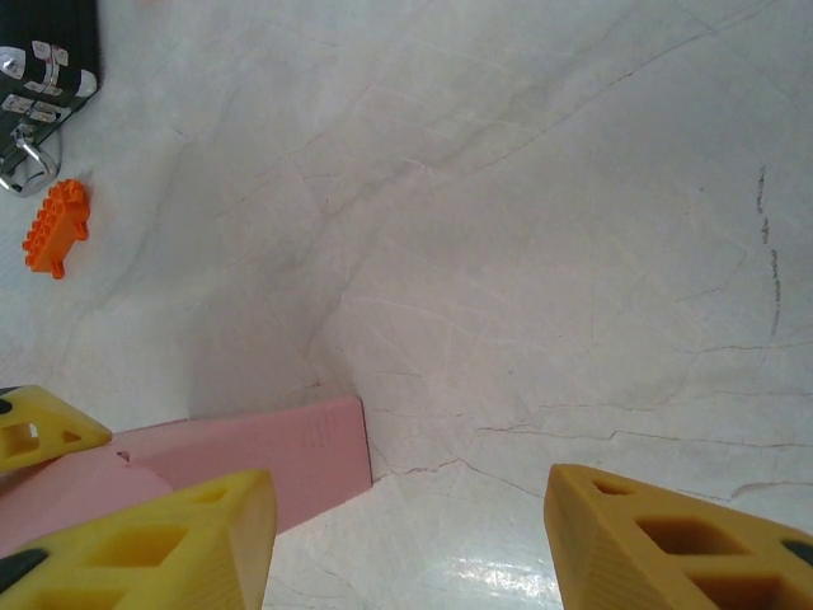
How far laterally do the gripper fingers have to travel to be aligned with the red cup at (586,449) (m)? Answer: no red cup in view
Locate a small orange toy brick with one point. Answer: (57,226)
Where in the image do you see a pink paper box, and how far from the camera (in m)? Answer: (273,451), 0.187 m
